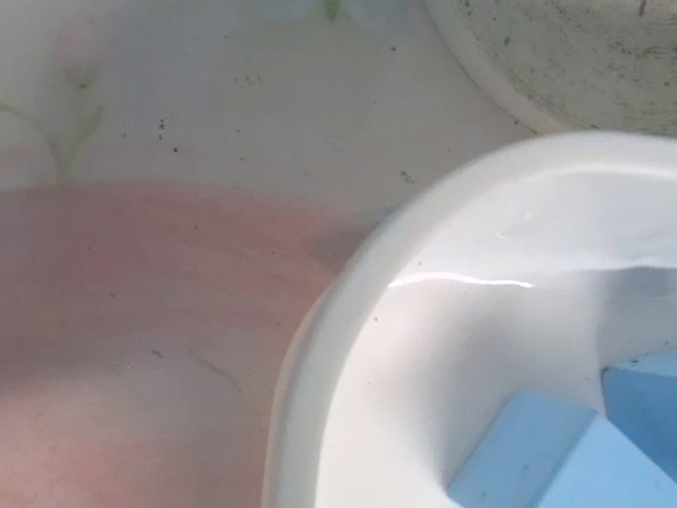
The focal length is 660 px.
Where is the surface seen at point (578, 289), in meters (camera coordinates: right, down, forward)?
(0.059, 0.009, 0.172)

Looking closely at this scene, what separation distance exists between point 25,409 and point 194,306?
1.63 inches

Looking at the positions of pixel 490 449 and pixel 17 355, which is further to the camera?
pixel 490 449

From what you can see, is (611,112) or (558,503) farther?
(611,112)

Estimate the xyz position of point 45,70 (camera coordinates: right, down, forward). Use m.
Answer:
(-0.065, -0.037, 0.140)

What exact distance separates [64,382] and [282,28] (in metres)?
0.090

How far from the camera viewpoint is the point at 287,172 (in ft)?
0.504

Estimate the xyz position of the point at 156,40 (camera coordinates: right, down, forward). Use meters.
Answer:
(-0.042, -0.045, 0.147)

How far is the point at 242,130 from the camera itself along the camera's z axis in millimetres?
151

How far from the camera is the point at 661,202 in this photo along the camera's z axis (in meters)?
0.136

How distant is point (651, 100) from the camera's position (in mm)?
172

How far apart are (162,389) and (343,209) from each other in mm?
57

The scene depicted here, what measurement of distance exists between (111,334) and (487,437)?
90 millimetres

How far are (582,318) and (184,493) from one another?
0.342 ft

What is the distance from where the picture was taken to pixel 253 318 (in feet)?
0.489

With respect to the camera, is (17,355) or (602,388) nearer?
(17,355)

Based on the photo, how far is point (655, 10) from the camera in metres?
0.173

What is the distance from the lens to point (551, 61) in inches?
6.51

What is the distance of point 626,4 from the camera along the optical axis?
0.561 ft

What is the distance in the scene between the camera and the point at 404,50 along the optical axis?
0.531 feet

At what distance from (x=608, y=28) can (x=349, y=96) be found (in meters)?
0.066
